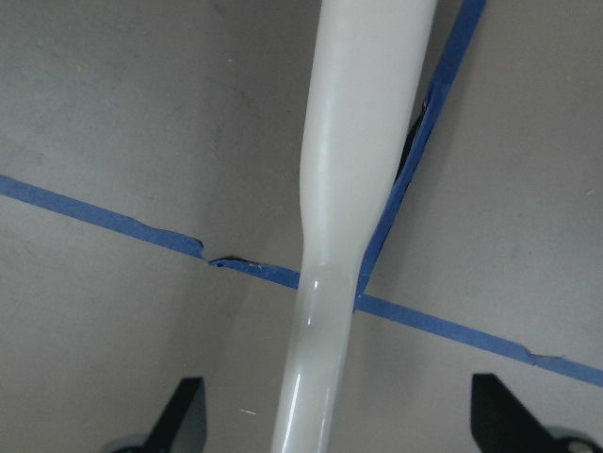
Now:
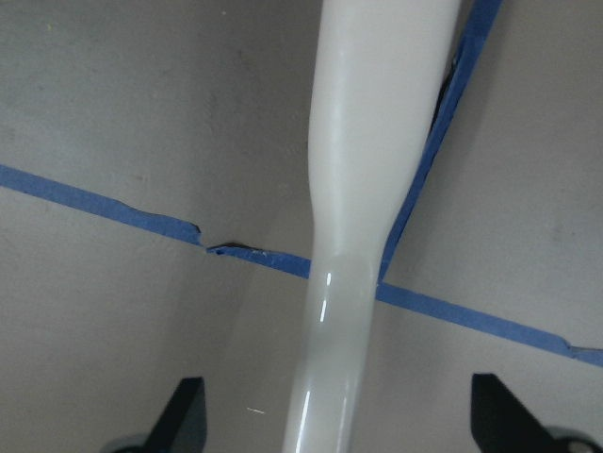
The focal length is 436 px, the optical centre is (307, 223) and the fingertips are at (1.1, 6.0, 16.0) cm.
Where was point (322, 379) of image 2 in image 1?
[308, 376]
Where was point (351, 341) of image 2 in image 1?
[334, 341]
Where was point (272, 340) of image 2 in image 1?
[265, 345]
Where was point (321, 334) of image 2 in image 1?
[308, 335]
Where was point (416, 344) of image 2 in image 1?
[394, 351]
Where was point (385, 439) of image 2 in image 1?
[366, 440]
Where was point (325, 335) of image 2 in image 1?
[311, 336]
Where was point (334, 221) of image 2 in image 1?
[321, 234]
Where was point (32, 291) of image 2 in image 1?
[49, 298]
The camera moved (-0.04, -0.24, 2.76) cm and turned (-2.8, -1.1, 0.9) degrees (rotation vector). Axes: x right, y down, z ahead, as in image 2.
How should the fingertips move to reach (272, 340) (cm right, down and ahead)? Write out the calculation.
Match in image 1: (265, 345)
Lens distortion: small
Corrected for the turn = (265, 345) rotated by (2.8, 1.1, -0.9) degrees = (276, 323)
Shift in y = 323 - 340 = -17 px
Pixels from centre = 323 - 223 = 100 px
Depth = (focal length * move down - pixels from centre * move ahead) / shift = (436 * (-0.24) - 100 * 2.76) / (-17) = (-104.64 - 276) / (-17) = -380.64 / (-17) = 22.4 cm
Right of the camera = (x - centre x) * depth / focal length = (272 - 307) * 22.4 / 436 = -1.8 cm
Down from the camera = (y - centre y) * depth / focal length = (340 - 223) * 22.4 / 436 = 6.0 cm
Offset = (right, down, depth) - fingertips = (-1.8, 6.0, 22.4) - (1.1, 6.0, 16.0) = (-2.9, 0.0, 6.4) cm
Between the fingers? no
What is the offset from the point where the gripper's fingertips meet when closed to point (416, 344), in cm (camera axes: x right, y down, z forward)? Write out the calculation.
Match in image 1: (394, 351)
Lens distortion: small
Corrected for the turn = (394, 351) rotated by (2.8, 1.1, -0.9) degrees = (403, 327)
Shift in y = 327 - 344 = -17 px
Pixels from centre = 327 - 223 = 104 px
Depth = (focal length * move down - pixels from centre * move ahead) / shift = (436 * (-0.24) - 104 * 2.76) / (-17) = (-104.64 - 287.04) / (-17) = -391.68 / (-17) = 23.0 cm
Right of the camera = (x - centre x) * depth / focal length = (416 - 307) * 23.0 / 436 = 5.8 cm
Down from the camera = (y - centre y) * depth / focal length = (344 - 223) * 23.0 / 436 = 6.4 cm
Offset = (right, down, depth) - fingertips = (5.8, 6.4, 23.0) - (1.1, 6.0, 16.0) = (4.7, 0.4, 7.0) cm
Between the fingers? no
